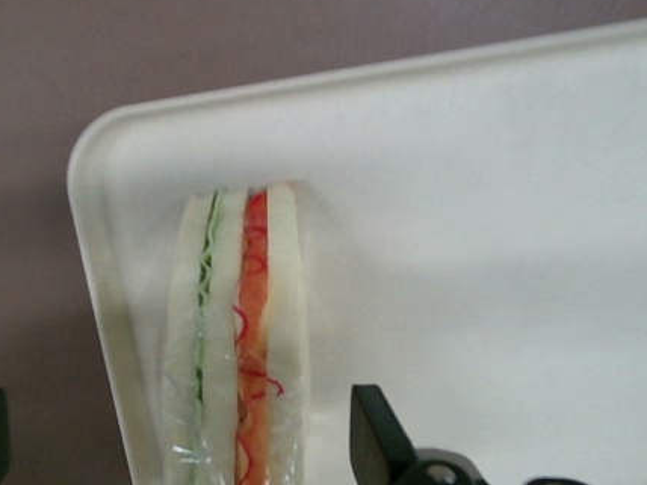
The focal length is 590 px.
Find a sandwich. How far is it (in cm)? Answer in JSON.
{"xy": [232, 375], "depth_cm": 18.9}
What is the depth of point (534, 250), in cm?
24.0
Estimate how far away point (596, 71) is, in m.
0.225
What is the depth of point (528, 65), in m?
0.228
